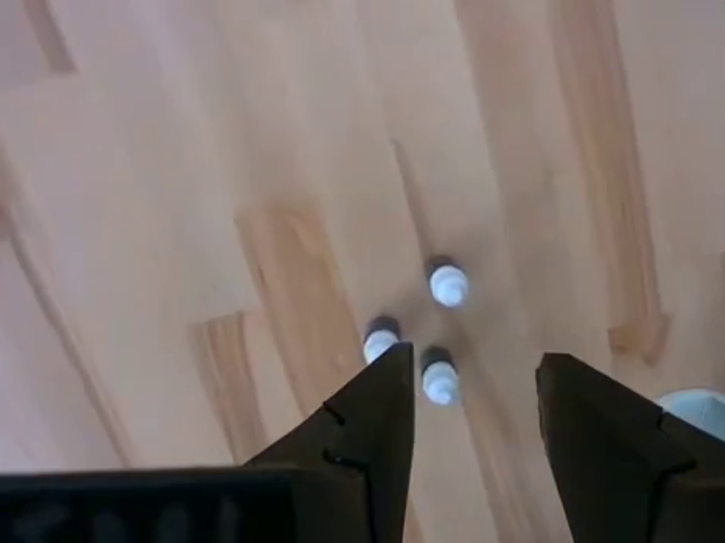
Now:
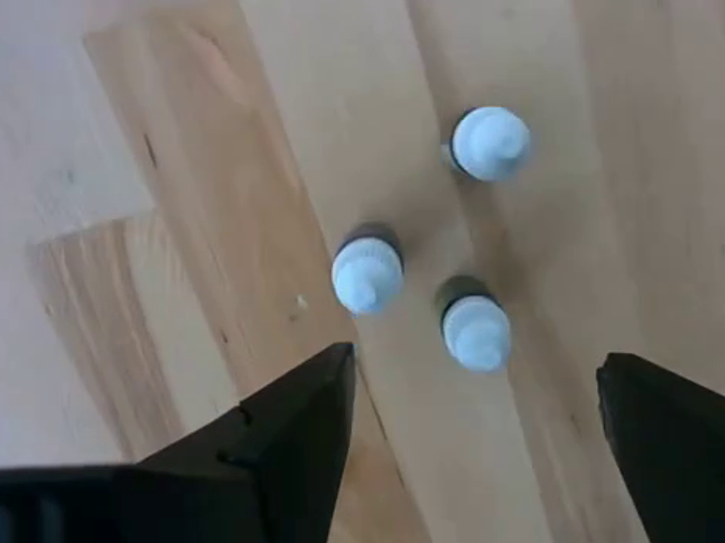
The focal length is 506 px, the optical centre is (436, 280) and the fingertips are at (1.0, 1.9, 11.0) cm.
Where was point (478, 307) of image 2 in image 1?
[442, 368]
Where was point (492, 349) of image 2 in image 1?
[446, 393]
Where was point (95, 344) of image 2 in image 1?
[221, 385]
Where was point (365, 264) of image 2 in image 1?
[381, 343]
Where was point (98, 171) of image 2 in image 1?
[232, 286]
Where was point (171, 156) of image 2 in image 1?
[273, 280]
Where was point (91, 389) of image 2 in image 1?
[215, 414]
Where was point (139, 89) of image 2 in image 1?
[259, 245]
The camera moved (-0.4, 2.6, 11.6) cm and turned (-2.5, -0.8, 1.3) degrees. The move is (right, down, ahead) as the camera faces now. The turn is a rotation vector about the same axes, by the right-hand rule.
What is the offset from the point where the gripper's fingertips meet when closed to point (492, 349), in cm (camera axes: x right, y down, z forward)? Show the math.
Match in image 1: (446, 393)
Lens distortion: small
With the camera's turn undone = (446, 393) rotated by (2.5, 0.8, -1.3) degrees = (455, 370)
Shift in x = 455 - 492 = -37 px
Pixels from centre = 455 - 436 = 19 px
Depth = (focal length * move right - pixels from centre * move ahead) / shift = (506 * (-0.4) - 19 * 11.6) / (-37) = (-202.4 - 220.4) / (-37) = -422.8 / (-37) = 11.4 cm
Right of the camera = (x - centre x) * depth / focal length = (492 - 436) * 11.4 / 506 = 1.3 cm
Down from the camera = (y - centre y) * depth / focal length = (349 - 280) * 11.4 / 506 = 1.6 cm
From the fingertips = (right, down, depth) - fingertips = (1.3, 1.6, 11.4) - (1.0, 1.9, 11.0) = (0.3, -0.3, 0.4) cm
Would closing now pinch that exact spot? maybe
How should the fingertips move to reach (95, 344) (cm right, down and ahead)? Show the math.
Match in image 1: (221, 385)
Lens distortion: small
With the camera's turn undone = (221, 385) rotated by (2.5, 0.8, -1.3) degrees = (233, 366)
Shift in x = 233 - 95 = 138 px
Pixels from centre = 233 - 436 = -203 px
Depth = (focal length * move right - pixels from centre * move ahead) / shift = (506 * (-0.4) - (-203) * 11.6) / 138 = (-202.4 - (-2354.8)) / 138 = 2152.4 / 138 = 15.6 cm
Right of the camera ≈ -10.7 cm
Down from the camera ≈ 2.0 cm
From the fingertips = (right, down, depth) - fingertips = (-10.7, 2.0, 15.6) - (1.0, 1.9, 11.0) = (-11.7, 0.1, 4.6) cm
Would closing now pinch that exact spot? no
